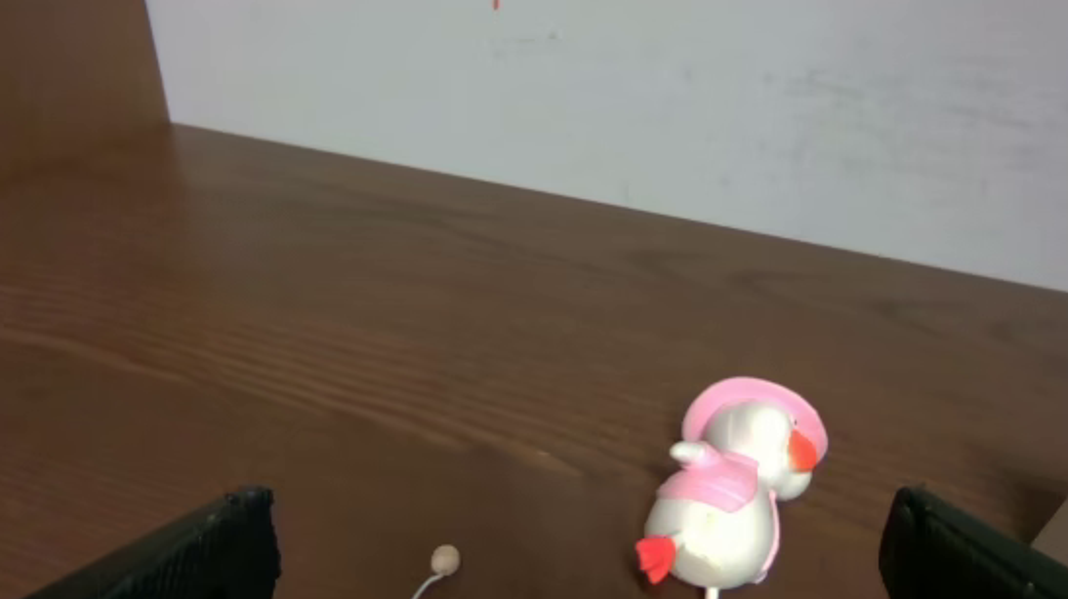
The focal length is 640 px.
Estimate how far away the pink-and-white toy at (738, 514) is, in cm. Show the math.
Real span: about 5.0 cm
Endpoints: (667, 480), (778, 533)
Apparent span = sqrt((778 - 667)^2 + (533 - 480)^2) = 123 px
Distance from the camera = focal length * real span / apparent span = 640 * 5.0 / 123 = 26.0 cm
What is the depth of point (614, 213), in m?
0.60
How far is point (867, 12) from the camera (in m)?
0.50
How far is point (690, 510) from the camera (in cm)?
25.8
